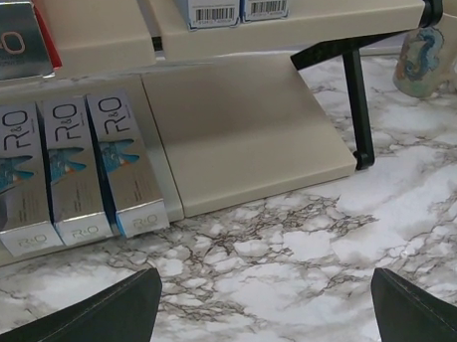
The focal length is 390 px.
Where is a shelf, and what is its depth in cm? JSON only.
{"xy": [246, 134], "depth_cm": 51.7}
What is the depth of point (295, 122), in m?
0.538
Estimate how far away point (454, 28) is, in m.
0.534
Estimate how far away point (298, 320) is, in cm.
41.5
